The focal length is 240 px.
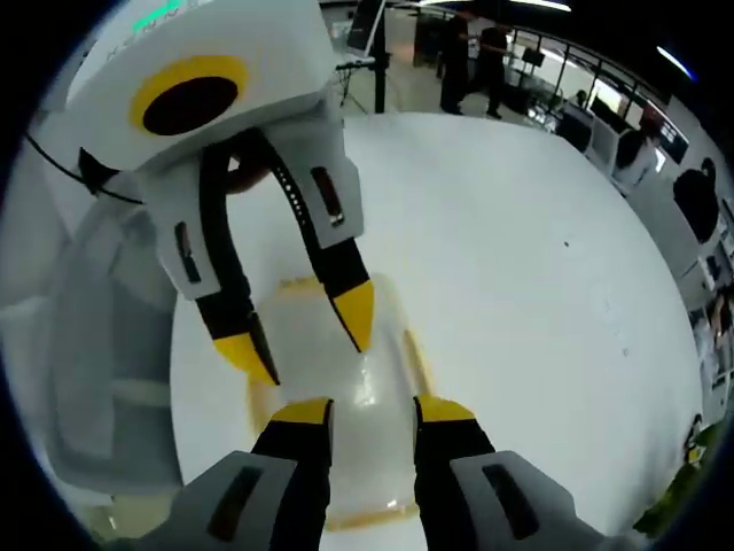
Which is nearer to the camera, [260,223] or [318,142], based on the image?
[318,142]

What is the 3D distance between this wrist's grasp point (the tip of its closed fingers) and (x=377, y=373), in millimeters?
92

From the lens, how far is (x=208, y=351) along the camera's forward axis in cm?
21.7

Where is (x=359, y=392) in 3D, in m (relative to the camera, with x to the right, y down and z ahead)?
(-0.009, 0.100, 0.205)

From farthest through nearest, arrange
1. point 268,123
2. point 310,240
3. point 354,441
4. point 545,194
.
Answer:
1. point 545,194
2. point 354,441
3. point 310,240
4. point 268,123

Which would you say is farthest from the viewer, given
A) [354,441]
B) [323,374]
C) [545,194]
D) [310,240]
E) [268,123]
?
[545,194]

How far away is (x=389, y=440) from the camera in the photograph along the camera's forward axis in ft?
0.595

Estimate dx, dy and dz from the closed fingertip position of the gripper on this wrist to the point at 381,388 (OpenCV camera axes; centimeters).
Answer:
(-0.1, 4.2, 7.9)

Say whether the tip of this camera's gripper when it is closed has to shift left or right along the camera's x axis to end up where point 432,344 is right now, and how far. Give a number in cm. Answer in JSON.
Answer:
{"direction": "right", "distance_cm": 5.1}

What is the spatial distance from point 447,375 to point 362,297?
0.489 feet

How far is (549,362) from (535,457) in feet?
0.364

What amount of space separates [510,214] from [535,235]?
5.3 cm

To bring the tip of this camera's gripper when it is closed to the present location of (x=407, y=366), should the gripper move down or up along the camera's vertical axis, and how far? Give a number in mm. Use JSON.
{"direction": "down", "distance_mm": 25}

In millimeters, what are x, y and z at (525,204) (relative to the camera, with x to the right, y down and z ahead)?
(276, -135, 349)

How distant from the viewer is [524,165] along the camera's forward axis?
42.9 cm

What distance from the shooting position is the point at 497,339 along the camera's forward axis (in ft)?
0.752

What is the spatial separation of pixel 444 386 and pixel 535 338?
4.98 inches

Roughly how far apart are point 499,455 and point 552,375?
23.3cm

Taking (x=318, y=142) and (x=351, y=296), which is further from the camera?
(x=351, y=296)

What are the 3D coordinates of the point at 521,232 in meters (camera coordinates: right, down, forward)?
(0.231, -0.075, 0.313)

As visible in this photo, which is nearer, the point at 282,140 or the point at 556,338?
the point at 282,140

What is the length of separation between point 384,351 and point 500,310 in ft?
0.461

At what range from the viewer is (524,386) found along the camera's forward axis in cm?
20.0

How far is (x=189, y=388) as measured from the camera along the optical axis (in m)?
0.193

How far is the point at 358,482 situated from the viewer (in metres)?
0.159

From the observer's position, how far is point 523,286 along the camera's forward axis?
0.864 feet

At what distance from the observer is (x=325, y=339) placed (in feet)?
0.757
